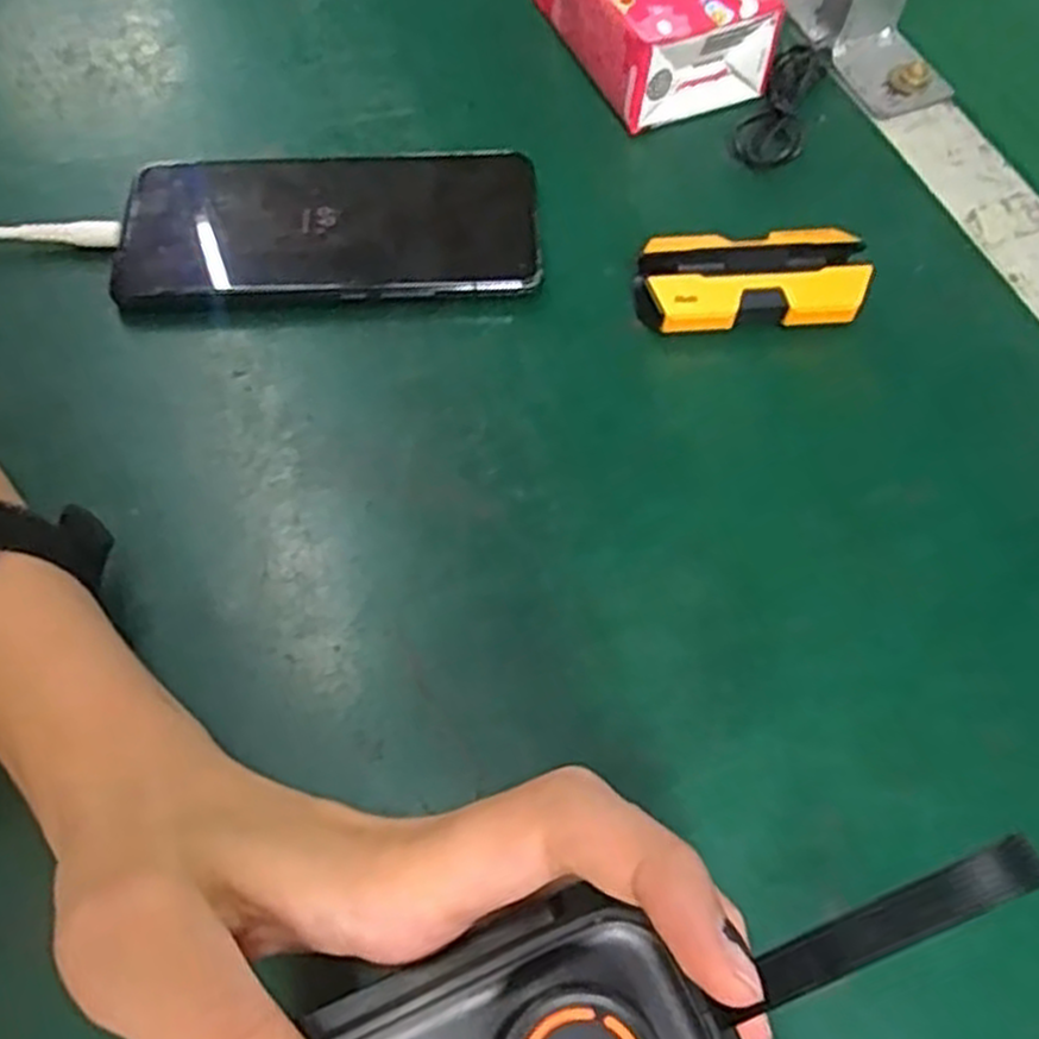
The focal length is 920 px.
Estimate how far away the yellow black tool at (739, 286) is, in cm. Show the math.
Opposite edges: (633, 286), (872, 274)
Real span across the line of sight: about 8.7 cm
Span in pixels = sqrt((872 - 633)^2 + (286 - 274)^2) = 239 px
Distance from the camera = focal length * real span / span in pixels = 920 * 8.7 / 239 = 33.5 cm
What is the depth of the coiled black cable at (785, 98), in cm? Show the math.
Opposite edges: (800, 44), (757, 169)
Real span across the line of sight: about 5.6 cm
Span in pixels = sqrt((800 - 757)^2 + (169 - 44)^2) = 132 px
Distance from the camera = focal length * real span / span in pixels = 920 * 5.6 / 132 = 39.0 cm
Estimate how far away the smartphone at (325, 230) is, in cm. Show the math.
Opposite edges: (119, 238), (537, 220)
Real span across the line of sight: about 16.0 cm
Span in pixels = sqrt((537 - 119)^2 + (238 - 220)^2) = 418 px
Distance from the camera = focal length * real span / span in pixels = 920 * 16.0 / 418 = 35.2 cm
